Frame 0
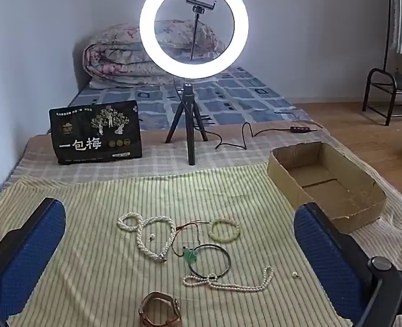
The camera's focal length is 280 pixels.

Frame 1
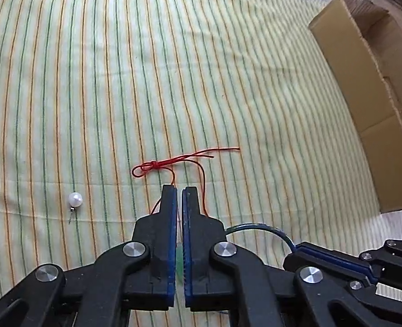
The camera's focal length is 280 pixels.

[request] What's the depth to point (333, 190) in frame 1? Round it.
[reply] 24 cm.
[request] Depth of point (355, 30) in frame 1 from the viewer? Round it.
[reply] 24 cm.
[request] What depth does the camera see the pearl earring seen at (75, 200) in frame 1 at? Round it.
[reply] 15 cm.
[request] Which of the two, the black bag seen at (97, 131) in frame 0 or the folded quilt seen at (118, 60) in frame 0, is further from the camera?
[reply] The folded quilt.
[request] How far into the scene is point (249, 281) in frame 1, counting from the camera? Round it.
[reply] 7 cm.
